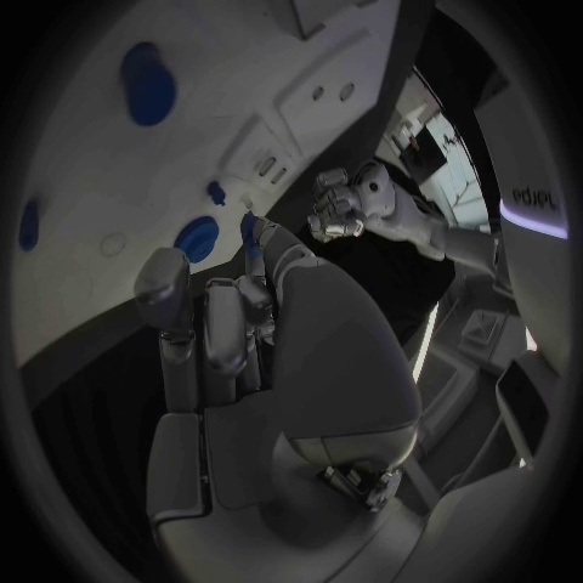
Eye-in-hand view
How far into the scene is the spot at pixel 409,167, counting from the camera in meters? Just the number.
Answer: 1.238
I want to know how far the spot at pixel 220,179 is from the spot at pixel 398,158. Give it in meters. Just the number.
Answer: 1.971
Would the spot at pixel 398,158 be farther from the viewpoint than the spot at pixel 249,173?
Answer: Yes
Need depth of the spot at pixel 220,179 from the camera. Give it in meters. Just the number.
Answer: 0.143
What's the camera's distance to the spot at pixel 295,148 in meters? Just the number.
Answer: 0.187
